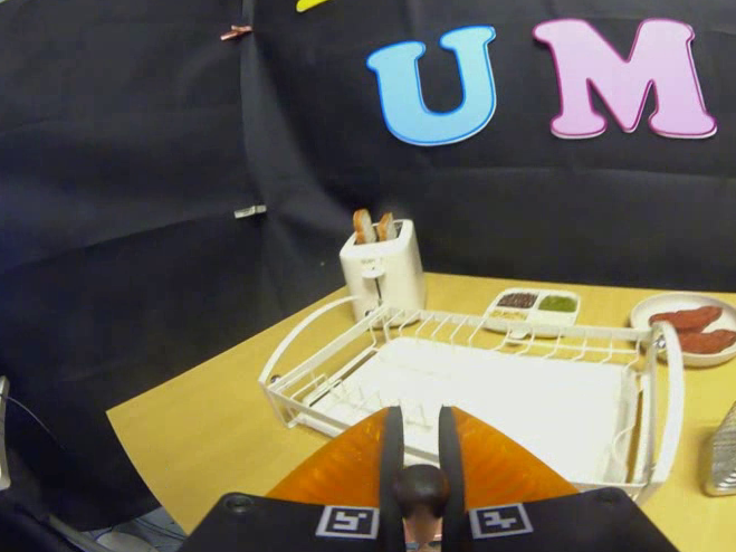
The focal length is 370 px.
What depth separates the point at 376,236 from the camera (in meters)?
0.678

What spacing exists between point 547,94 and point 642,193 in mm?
300

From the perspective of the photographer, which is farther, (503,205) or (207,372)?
(503,205)

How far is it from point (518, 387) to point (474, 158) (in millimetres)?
559

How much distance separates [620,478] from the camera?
21.8 cm

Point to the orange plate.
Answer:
[326, 470]

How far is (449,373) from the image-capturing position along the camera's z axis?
46.7 cm

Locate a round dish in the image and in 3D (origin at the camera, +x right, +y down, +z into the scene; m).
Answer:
[690,325], at (0.468, 0.093, 0.379)

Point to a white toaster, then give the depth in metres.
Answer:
(382, 274), 0.591 metres

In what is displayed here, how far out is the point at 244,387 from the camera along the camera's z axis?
54.0 cm

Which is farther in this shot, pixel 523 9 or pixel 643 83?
pixel 523 9

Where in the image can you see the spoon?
[421,504]

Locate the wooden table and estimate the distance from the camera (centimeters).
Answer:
(203, 415), 47.6 centimeters

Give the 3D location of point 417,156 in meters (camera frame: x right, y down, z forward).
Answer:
(0.108, -0.317, 0.802)

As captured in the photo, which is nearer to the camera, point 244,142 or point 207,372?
point 207,372

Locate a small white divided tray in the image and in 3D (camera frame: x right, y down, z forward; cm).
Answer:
(533, 308), at (28.8, 6.9, 59.4)

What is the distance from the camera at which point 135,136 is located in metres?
0.771

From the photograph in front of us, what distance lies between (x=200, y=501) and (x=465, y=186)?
807 millimetres

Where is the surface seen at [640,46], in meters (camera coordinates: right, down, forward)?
(0.505, -0.516, 0.416)

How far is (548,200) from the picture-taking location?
67.1 cm

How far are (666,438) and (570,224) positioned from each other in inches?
23.93

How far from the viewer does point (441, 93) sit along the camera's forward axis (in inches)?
27.76

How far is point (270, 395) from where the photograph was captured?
396mm
